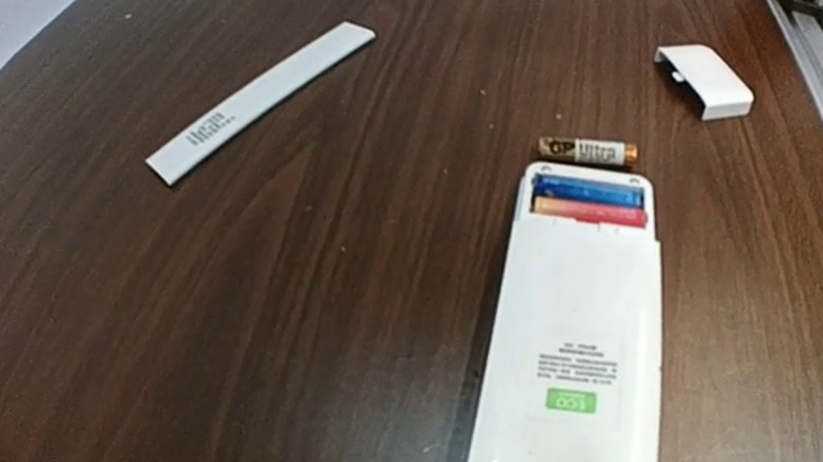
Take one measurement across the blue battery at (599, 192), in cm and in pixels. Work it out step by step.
True span: about 4.4 cm
Opposite edges: (534, 184), (643, 198)
Apparent span = sqrt((643 - 534)^2 + (198 - 184)^2) = 110 px
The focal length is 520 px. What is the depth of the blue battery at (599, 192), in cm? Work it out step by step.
Distance = focal length * true span / apparent span = 520 * 4.4 / 110 = 20.8 cm
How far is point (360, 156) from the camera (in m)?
0.232
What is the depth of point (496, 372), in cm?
15.1
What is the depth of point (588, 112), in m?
0.245
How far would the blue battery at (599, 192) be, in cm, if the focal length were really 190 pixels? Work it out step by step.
Distance = focal length * true span / apparent span = 190 * 4.4 / 110 = 7.6 cm
